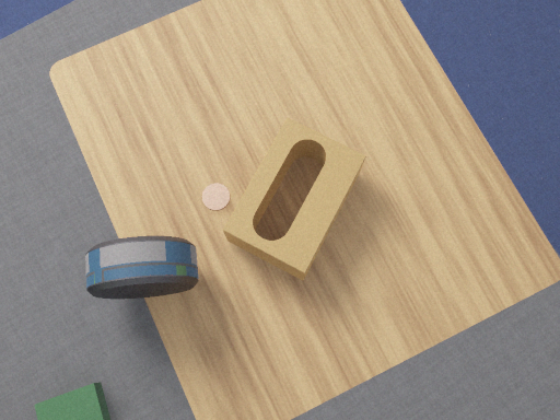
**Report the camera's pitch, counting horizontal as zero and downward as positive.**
About 75 deg.

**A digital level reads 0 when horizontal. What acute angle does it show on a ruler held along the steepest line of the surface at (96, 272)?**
About 39 deg.

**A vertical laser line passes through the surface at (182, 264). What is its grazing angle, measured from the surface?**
About 34 deg.

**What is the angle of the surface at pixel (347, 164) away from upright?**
About 90 deg.

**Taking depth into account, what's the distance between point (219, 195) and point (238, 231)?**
About 6 cm.

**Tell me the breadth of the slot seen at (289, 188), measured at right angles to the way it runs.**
About 3 cm.

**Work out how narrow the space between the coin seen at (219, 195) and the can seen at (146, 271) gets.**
About 5 cm.

